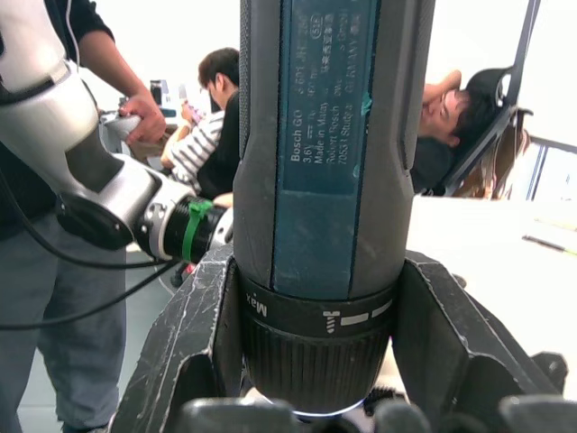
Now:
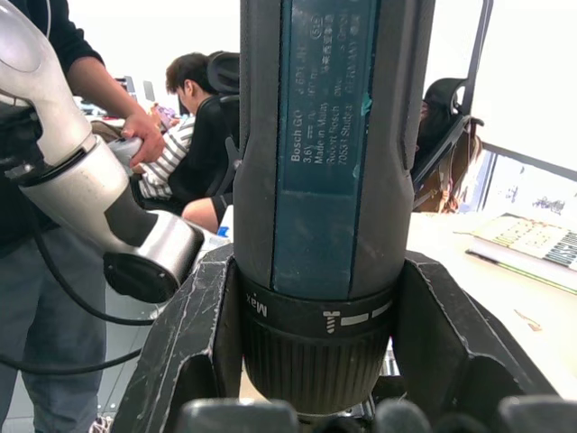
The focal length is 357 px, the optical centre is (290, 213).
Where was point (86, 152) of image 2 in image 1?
moved
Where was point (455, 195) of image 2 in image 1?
[499, 192]
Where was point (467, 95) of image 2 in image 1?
[513, 85]
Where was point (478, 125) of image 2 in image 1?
[526, 115]
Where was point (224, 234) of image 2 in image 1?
hidden
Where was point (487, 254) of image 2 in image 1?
[549, 241]
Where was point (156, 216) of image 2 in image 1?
moved
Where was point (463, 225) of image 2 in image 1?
[516, 211]
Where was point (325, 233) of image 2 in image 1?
moved
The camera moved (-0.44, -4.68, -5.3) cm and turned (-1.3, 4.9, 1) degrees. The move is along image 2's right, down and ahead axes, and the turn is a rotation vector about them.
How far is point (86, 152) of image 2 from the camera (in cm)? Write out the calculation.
Same point in image 1: it moved, so can't triangulate
Estimated depth ≈ 25.3 cm
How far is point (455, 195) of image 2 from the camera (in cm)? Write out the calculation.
Same point in image 1: (499, 192)
Lens distortion: small
Without the rotation = (499, 192) rotated by (1.3, -4.9, -1) degrees = (460, 182)
Parallax in y = 182 - 195 = -13 px
Pixels from centre = 182 - 213 = -31 px
Depth = (focal length * move down - pixels from centre * move ahead) / parallax = (357 * (-4.68) - (-31) * (-5.3)) / (-13) = (-1670.76 - 164.3) / (-13) = -1835.06 / (-13) = 141.2 cm
